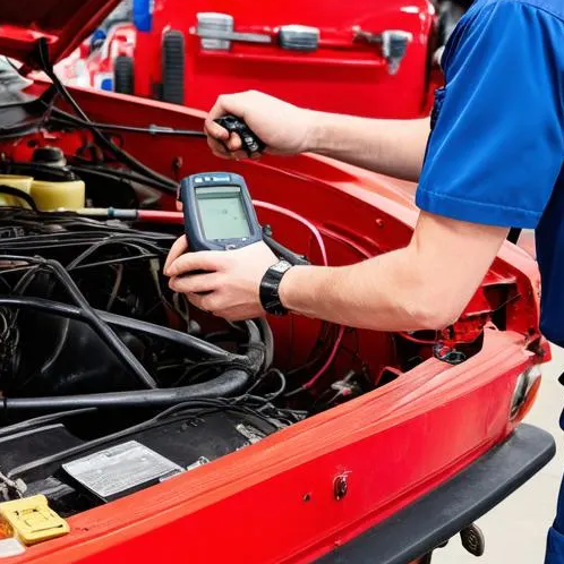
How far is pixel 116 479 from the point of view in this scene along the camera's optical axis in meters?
1.63

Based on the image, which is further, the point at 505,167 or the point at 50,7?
the point at 50,7

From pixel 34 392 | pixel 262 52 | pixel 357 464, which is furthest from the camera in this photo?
pixel 262 52

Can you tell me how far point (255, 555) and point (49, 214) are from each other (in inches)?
42.9

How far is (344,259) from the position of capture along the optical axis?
2.51m

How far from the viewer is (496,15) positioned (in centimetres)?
147

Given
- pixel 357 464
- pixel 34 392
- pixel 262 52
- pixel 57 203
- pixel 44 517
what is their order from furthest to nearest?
pixel 262 52 > pixel 57 203 > pixel 34 392 > pixel 357 464 > pixel 44 517

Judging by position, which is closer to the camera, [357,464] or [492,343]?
[357,464]

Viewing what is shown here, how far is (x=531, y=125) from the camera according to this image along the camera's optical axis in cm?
146

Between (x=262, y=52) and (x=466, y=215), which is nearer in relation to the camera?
(x=466, y=215)

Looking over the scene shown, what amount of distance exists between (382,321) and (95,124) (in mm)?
1517

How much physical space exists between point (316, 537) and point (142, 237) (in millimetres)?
798

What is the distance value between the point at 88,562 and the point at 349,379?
100 centimetres

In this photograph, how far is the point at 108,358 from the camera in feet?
6.70

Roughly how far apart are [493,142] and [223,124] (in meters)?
0.82

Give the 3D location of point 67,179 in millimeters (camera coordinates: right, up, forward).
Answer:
(-502, 239, 2709)

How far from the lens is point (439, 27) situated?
525cm

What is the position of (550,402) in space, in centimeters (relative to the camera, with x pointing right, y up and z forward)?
(95, -43, 416)

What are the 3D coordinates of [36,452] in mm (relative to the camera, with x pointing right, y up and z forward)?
(-366, -255, 1726)

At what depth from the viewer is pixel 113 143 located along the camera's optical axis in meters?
2.94

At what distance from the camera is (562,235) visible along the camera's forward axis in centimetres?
164

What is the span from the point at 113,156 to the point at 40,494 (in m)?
1.52

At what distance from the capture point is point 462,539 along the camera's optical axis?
2.21 meters
